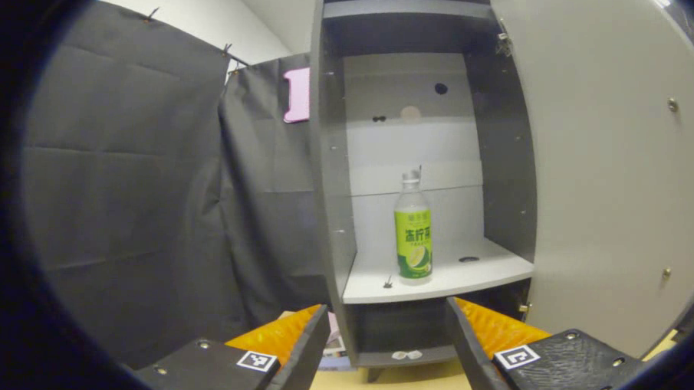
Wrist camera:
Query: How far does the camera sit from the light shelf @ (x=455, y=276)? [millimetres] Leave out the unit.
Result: 417
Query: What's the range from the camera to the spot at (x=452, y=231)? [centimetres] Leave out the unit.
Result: 64.9
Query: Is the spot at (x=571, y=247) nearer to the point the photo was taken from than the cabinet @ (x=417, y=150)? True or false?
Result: True
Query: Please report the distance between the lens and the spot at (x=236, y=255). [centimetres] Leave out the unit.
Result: 107.4
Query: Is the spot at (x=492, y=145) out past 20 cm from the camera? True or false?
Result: True
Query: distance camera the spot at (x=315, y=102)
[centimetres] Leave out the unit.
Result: 35.2
